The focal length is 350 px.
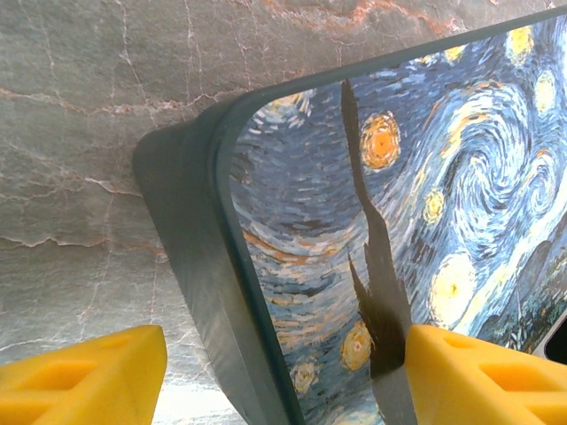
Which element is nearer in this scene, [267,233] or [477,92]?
[267,233]

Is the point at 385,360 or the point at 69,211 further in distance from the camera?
the point at 69,211

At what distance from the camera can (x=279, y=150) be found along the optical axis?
0.204 feet

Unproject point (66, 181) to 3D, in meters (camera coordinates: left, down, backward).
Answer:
(0.067, -0.010, -0.109)

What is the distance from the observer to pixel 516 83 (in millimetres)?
105

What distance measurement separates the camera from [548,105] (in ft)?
0.393

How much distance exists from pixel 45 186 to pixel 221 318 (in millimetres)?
68

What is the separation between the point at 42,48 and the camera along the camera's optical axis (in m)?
0.101

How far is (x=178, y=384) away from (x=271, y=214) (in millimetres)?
109

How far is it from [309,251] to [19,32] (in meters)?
0.103

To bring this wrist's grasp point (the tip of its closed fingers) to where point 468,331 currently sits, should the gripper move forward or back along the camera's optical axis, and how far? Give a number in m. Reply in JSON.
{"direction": "forward", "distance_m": 0.018}

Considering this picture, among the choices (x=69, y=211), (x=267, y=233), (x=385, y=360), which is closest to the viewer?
(x=267, y=233)

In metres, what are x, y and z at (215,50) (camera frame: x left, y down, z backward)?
(0.024, -0.061, -0.130)

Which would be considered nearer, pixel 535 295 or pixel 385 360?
pixel 385 360

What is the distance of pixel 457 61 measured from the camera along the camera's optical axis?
0.087m

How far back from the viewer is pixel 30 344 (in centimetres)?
10.9

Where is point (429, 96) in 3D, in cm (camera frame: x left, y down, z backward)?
(-3.6, -2.8, -8.3)

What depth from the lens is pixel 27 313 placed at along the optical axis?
0.107 metres

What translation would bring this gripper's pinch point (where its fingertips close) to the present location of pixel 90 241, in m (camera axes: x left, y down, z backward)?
(0.064, -0.025, -0.021)

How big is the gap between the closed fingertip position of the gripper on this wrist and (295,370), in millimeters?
22

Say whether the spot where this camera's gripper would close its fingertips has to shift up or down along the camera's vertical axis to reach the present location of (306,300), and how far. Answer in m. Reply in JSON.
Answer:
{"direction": "up", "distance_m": 0.017}

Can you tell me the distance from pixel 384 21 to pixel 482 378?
0.171 metres

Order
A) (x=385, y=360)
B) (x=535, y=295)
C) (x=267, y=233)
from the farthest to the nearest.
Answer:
1. (x=535, y=295)
2. (x=385, y=360)
3. (x=267, y=233)

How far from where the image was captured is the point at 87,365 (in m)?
0.070

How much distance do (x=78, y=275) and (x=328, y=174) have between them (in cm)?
9.2

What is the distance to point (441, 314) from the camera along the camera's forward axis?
0.101 m
